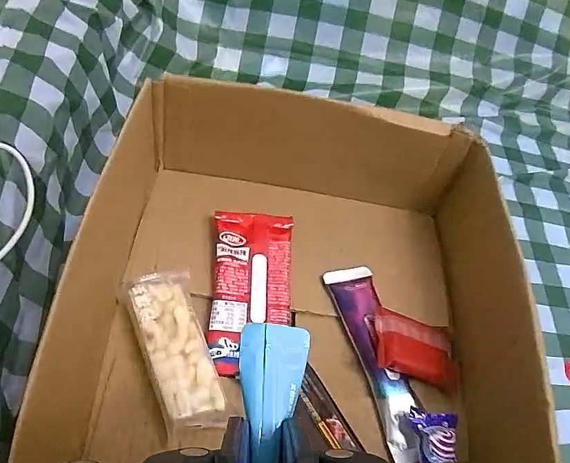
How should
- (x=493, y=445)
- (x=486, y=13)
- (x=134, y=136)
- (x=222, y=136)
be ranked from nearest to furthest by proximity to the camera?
(x=493, y=445), (x=134, y=136), (x=222, y=136), (x=486, y=13)

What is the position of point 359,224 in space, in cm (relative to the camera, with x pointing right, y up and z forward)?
(6.5, 0.6, 44.9)

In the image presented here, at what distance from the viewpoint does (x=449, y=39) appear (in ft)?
2.047

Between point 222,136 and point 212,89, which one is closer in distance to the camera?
point 212,89

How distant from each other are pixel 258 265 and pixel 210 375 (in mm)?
104

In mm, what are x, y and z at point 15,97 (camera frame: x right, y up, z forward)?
(-202, 108, 344)

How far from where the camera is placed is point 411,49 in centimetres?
63.2

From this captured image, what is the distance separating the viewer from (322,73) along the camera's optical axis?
0.630m

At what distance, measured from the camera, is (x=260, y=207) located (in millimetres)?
443

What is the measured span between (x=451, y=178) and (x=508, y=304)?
150 millimetres

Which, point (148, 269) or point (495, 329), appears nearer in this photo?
point (495, 329)

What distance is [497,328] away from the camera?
1.059ft

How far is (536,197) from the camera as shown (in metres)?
0.556

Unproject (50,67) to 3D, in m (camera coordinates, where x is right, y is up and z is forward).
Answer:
(-0.195, 0.145, 0.388)

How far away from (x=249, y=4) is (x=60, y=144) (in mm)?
333

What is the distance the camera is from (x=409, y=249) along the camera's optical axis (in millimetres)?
439

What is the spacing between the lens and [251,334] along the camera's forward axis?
0.537 ft

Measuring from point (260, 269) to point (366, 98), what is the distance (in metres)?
0.314

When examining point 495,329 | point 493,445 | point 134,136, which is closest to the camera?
point 493,445

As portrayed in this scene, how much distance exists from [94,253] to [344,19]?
1.533 ft

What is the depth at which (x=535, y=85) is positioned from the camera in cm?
63.6

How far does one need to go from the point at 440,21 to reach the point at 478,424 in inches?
20.05

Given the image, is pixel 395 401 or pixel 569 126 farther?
pixel 569 126
